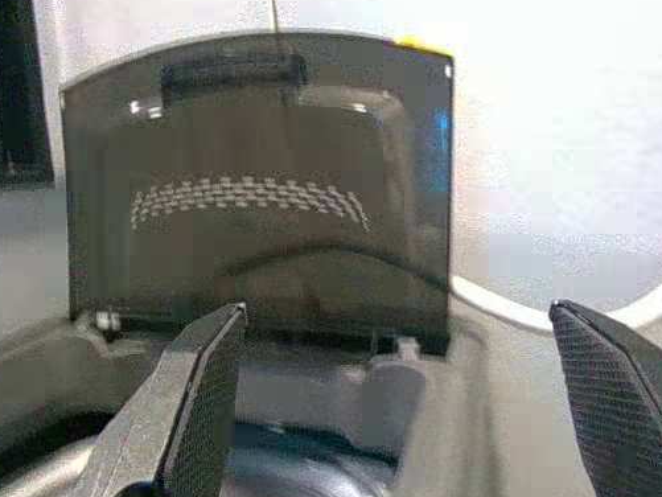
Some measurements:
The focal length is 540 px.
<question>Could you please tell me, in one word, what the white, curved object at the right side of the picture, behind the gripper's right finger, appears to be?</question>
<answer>Cable</answer>
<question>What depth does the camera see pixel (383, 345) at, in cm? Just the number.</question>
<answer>46.1</answer>
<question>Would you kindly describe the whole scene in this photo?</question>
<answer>A dark, translucent lid with a patterned band of small pale marks stands upright at the back of a dark appliance with a shiny, rounded interior. Two dark, textured gripper fingers reach in from the bottom of the view. Behind them are a pale wall and a white cable curving along the right side.</answer>
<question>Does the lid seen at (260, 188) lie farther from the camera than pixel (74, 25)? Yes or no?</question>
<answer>no</answer>
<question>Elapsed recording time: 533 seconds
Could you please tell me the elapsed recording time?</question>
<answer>The elapsed recording time is 533 seconds.</answer>
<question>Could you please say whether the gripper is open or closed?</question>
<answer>The gripper is open.</answer>
